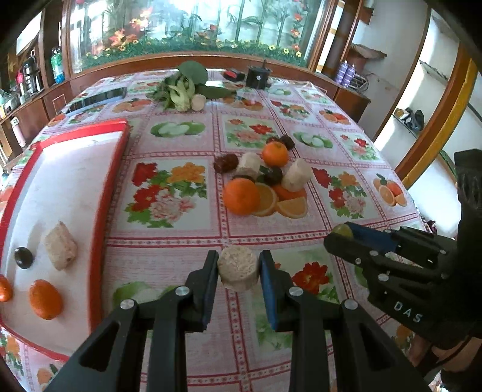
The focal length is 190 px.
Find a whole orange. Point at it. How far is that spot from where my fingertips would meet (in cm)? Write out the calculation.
Where the fingertips would meet: at (237, 255), depth ~ 13.1 cm
Whole orange: at (241, 197), depth ~ 16.8 cm
Ahead = object depth - fingertip depth = 16.8 - 13.1 = 3.7 cm
Right of the fingertips ~ 0.4 cm
Down from the fingertips ~ -4.3 cm
Distance = sqrt(ahead**2 + right**2 + down**2) = sqrt(3.7**2 + 0.4**2 + (-4.3)**2) = 5.7 cm
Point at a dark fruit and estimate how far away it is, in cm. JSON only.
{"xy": [283, 138], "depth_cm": 26.1}
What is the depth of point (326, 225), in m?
0.199
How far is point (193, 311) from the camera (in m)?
0.069
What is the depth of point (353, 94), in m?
1.053
